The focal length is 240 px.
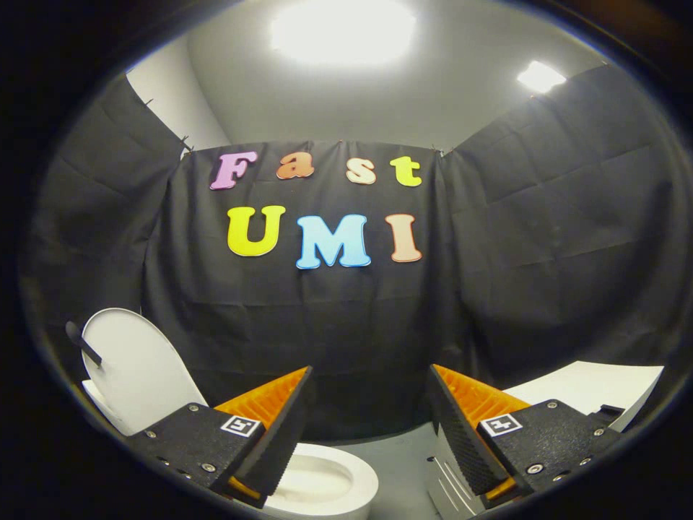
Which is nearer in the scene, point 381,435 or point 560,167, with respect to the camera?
point 560,167

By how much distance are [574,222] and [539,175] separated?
304 mm

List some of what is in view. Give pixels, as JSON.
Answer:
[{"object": "white toilet bowl", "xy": [325, 483]}, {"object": "white toilet lid", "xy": [131, 372]}, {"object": "dark handle", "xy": [83, 342]}]

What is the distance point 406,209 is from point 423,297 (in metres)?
0.536

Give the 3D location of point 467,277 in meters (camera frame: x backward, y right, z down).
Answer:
(-0.991, 0.557, 0.091)

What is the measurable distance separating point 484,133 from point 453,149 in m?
0.259

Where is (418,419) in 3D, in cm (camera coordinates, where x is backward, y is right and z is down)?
(-94.2, 34.6, 97.2)

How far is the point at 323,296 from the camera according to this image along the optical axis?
1.035 meters

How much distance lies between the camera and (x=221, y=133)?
199.7cm

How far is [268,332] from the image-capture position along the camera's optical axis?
958mm

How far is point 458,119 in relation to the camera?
65.37 inches

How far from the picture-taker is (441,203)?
3.944 ft

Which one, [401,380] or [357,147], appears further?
[357,147]

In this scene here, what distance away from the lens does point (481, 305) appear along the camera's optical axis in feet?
2.901

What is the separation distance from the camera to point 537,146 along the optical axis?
2.309 feet

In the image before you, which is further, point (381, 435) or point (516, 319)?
point (381, 435)

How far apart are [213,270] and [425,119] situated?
7.147 feet

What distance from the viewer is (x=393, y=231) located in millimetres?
1166
